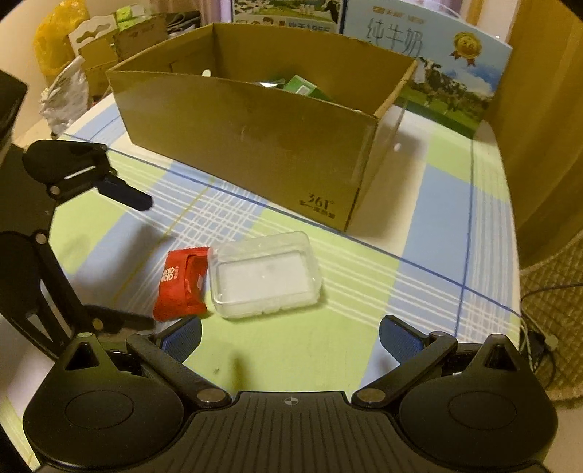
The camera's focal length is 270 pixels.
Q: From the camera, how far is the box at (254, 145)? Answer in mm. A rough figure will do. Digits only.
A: 226
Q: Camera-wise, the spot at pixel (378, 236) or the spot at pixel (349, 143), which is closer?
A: spot at pixel (349, 143)
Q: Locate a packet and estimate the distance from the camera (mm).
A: (182, 282), 207 millimeters
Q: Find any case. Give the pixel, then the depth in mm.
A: (265, 276), 236 millimeters
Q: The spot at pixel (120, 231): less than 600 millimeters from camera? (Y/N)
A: Y
